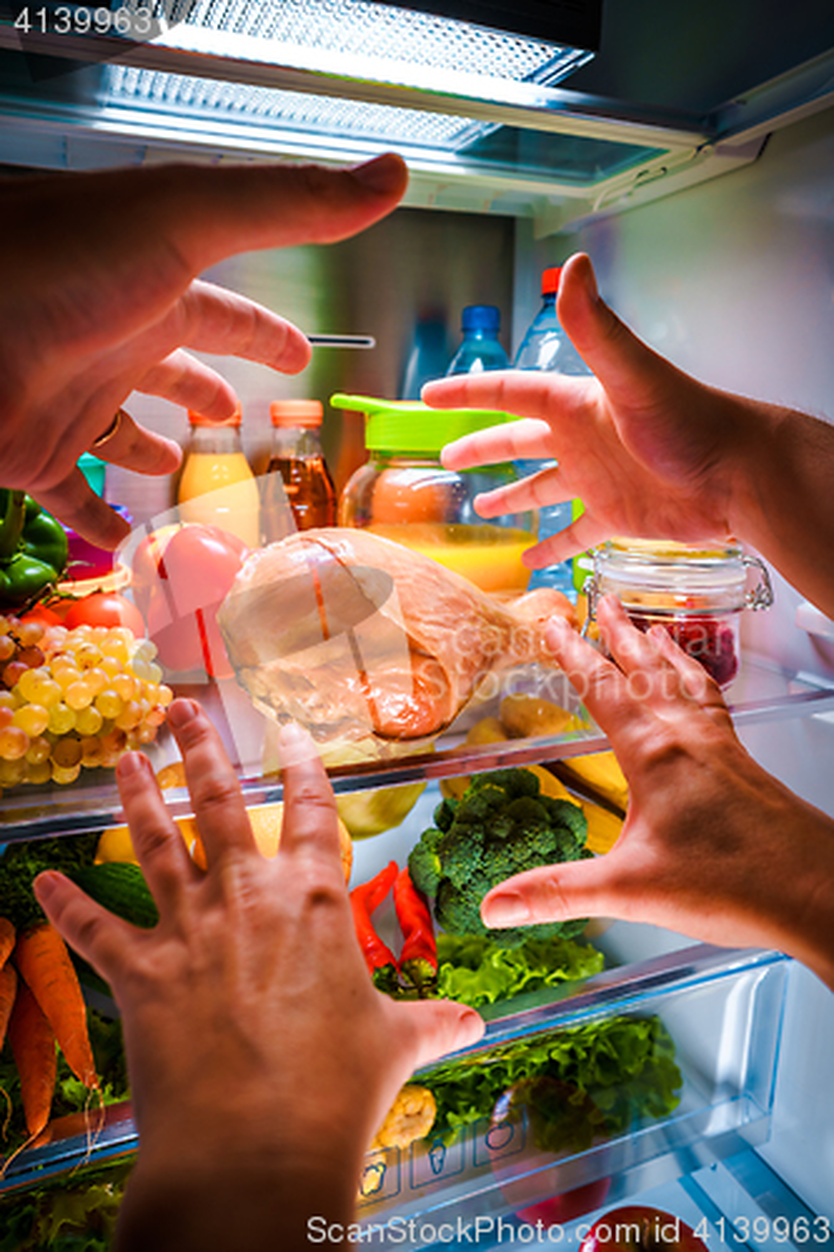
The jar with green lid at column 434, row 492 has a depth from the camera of 65.2 centimetres.
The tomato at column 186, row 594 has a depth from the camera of 52.4 centimetres.
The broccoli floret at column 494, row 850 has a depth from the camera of 59.8 centimetres.
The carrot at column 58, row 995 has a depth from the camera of 49.9 centimetres.
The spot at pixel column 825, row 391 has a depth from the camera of 59.1 centimetres.
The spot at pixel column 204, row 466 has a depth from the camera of 69.0 centimetres.
